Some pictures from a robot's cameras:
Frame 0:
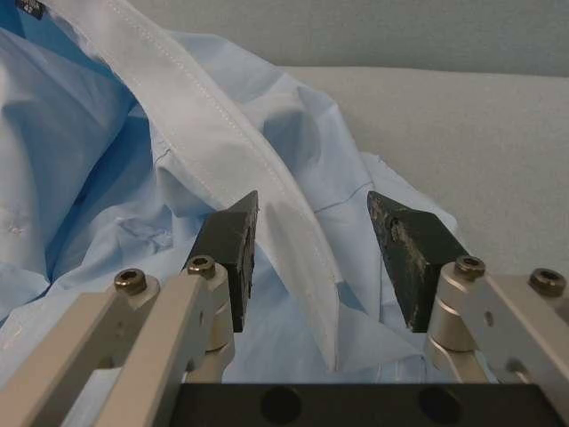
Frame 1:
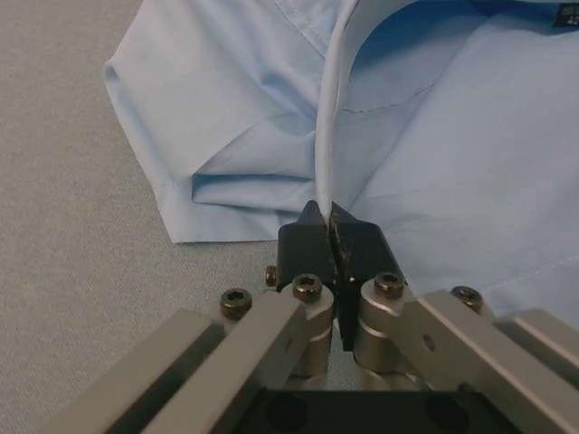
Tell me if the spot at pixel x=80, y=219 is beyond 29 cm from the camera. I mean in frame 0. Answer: No.
